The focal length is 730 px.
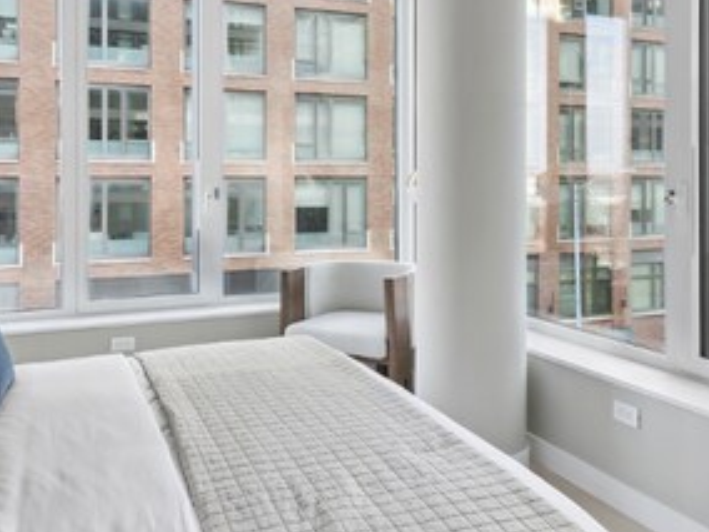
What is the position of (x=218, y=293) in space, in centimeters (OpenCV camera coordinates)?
(-84, 15, 453)

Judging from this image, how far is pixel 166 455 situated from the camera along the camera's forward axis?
5.74ft

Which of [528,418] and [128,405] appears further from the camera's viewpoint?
[528,418]

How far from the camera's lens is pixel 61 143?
4029 mm

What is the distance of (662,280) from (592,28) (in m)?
1.20

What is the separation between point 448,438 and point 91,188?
9.96 ft

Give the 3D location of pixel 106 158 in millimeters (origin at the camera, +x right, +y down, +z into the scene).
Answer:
(-1437, -632, 4155)

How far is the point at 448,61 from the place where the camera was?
9.95 ft

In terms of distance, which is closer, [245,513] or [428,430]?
[245,513]

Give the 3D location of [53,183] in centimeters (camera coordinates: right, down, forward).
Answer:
(-170, -48, 408)

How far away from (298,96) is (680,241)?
2.58 metres

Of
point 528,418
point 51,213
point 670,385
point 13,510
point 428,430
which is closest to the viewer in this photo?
point 13,510

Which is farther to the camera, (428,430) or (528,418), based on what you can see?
(528,418)

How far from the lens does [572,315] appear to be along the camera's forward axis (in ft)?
11.8

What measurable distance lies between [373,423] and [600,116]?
6.73 feet

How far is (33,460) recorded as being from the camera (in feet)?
5.55

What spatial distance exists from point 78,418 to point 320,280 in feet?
7.84

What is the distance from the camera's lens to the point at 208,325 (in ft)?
13.8

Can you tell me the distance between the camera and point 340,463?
1.69 metres

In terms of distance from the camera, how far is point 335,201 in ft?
15.9

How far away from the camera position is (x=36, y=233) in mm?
4094

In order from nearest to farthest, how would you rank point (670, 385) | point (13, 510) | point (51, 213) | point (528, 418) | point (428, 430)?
1. point (13, 510)
2. point (428, 430)
3. point (670, 385)
4. point (528, 418)
5. point (51, 213)

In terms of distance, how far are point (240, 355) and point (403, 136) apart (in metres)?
2.63
